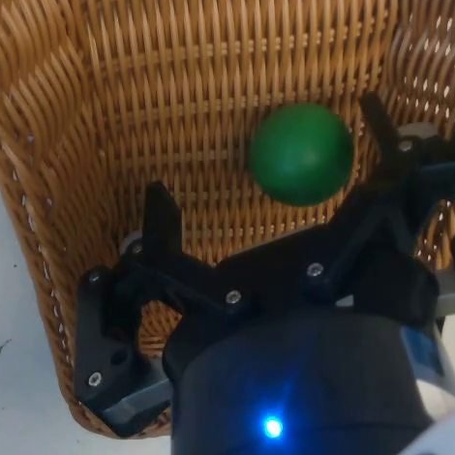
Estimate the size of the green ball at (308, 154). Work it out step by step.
Physical span ≈ 4.2 cm
Edge pixels: (250, 154), (353, 154)
Span in pixels = 353 − 250 = 103 px
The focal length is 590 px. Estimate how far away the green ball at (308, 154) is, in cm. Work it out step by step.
Depth = focal length × physical span ÷ span in pixels = 590 × 4.2 ÷ 103 = 24.1 cm
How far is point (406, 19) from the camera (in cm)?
23.8
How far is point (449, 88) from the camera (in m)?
0.227
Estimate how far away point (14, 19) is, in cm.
19.8
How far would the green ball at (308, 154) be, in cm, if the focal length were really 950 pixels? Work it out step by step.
Depth = focal length × physical span ÷ span in pixels = 950 × 4.2 ÷ 103 = 38.7 cm
